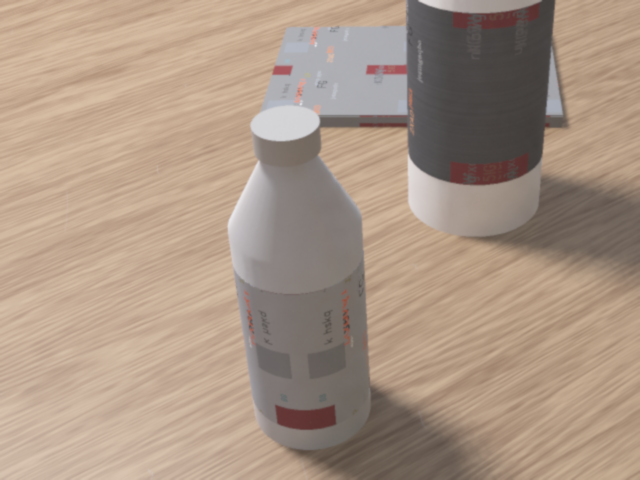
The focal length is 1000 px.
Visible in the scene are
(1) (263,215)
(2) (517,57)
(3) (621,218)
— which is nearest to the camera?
(1) (263,215)

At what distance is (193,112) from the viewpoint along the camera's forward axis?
2.627 ft

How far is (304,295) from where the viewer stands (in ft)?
1.474

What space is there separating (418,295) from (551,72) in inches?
11.14

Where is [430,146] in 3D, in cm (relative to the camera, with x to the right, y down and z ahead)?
(6.9, -5.8, 62.0)

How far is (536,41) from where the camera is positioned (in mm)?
574

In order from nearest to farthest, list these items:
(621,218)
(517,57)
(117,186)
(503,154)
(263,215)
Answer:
(263,215) → (517,57) → (503,154) → (621,218) → (117,186)

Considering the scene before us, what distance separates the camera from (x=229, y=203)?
694mm

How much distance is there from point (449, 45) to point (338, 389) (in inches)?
8.34

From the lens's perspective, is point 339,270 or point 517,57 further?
point 517,57

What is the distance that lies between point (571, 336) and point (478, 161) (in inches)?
4.78

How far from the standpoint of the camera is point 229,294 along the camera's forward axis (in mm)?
615

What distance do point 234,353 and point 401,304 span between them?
0.104 metres

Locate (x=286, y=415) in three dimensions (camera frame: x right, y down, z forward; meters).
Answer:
(-0.017, 0.088, 0.499)

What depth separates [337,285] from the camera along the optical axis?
0.453 metres

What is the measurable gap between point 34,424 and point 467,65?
31.3 cm

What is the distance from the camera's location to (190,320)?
59.8cm

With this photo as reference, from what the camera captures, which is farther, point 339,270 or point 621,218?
point 621,218

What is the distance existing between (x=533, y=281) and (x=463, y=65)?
0.453 feet

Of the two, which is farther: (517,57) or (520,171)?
(520,171)

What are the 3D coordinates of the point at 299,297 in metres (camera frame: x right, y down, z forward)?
(-0.009, 0.026, 0.450)

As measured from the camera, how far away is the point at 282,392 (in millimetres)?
489

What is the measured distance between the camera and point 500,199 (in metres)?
0.630
